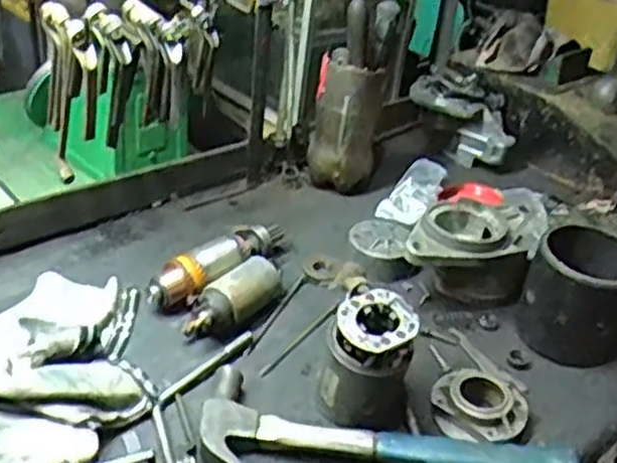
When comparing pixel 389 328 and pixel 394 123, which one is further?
pixel 394 123

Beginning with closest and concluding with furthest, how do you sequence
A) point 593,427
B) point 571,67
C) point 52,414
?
point 52,414
point 593,427
point 571,67

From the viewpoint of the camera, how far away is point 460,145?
1192 millimetres

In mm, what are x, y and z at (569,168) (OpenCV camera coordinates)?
(384, -93, 1154)

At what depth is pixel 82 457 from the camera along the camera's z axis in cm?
65.2

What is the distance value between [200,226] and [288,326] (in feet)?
0.73

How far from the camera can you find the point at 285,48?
39.91 inches

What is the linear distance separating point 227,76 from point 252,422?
75.7 cm

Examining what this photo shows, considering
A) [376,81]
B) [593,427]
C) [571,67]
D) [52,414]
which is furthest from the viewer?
[571,67]

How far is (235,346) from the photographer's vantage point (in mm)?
794

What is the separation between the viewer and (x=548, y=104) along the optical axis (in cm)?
117.8

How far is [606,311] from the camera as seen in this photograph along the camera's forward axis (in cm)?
81.4

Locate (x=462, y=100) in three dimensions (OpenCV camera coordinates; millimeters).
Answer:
(233, -199, 1183)

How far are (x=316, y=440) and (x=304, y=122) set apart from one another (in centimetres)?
56.6

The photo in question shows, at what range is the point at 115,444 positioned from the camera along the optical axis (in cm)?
66.4

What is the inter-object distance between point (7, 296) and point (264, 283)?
11.36 inches

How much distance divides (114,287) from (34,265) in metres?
0.12

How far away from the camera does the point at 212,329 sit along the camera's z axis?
80.3 cm

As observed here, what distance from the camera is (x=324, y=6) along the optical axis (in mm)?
1192

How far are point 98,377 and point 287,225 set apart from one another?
0.38 meters

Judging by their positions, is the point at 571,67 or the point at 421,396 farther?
the point at 571,67

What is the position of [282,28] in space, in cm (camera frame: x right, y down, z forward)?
(-3.3, -25.6, 98.1)

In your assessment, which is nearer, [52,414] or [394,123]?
[52,414]
